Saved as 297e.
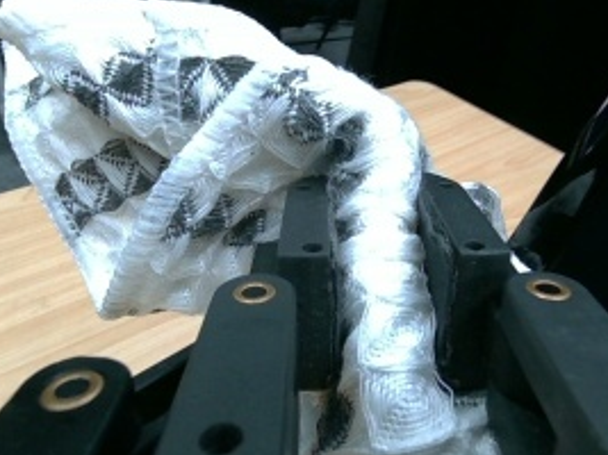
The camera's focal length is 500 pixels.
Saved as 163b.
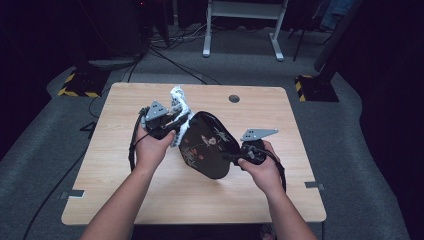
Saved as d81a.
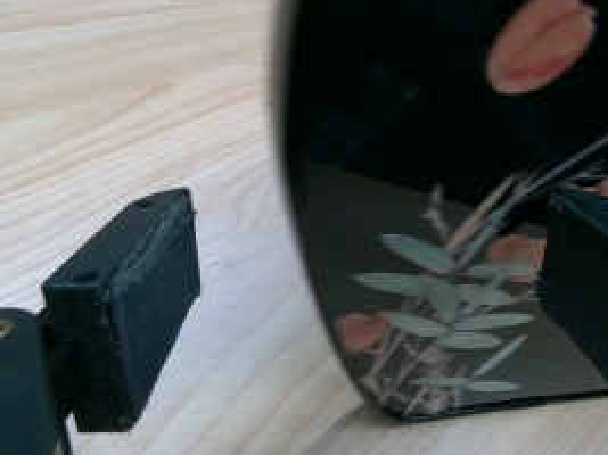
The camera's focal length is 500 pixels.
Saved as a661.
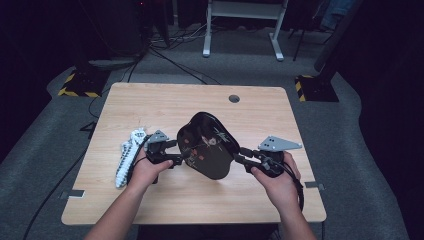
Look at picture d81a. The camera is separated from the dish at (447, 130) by 3.1 inches.
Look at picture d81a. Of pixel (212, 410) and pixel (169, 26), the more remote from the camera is pixel (169, 26).
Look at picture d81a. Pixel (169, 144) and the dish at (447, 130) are 5.7 inches apart.
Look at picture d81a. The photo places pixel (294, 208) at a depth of 3.3 inches.
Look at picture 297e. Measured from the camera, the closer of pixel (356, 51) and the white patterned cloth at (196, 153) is the white patterned cloth at (196, 153).
